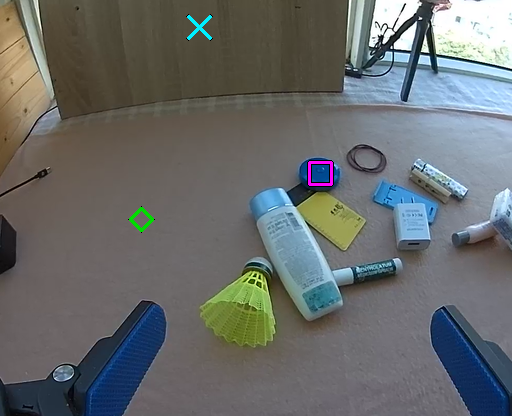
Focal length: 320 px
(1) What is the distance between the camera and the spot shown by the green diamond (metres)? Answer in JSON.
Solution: {"answer_m": 0.366}
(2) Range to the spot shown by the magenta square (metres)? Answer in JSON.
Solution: {"answer_m": 0.375}
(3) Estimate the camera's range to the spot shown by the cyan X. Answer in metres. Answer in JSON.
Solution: {"answer_m": 0.460}
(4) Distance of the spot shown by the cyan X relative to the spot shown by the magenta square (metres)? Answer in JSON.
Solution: {"answer_m": 0.319}
